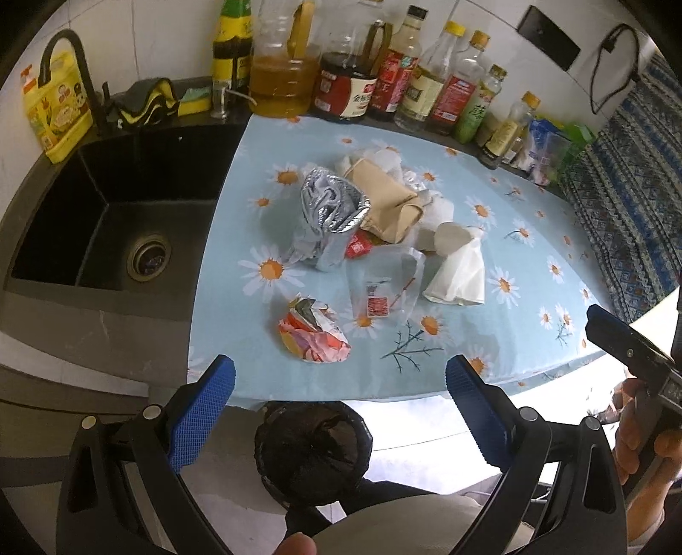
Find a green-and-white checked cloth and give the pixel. I'd need a view that shows the green-and-white checked cloth, and this one doesn't.
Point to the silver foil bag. <328, 209>
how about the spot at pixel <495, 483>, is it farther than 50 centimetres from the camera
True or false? True.
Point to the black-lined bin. <310, 457>
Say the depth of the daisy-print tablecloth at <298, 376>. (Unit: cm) I'd estimate 22 centimetres.
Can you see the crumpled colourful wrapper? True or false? True.
